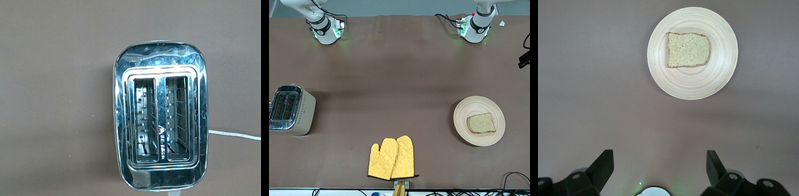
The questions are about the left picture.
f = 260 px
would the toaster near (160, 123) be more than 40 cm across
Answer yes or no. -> No
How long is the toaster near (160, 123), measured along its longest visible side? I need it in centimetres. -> Probably 24.2 cm.
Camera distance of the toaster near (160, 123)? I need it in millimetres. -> Approximately 423 mm.
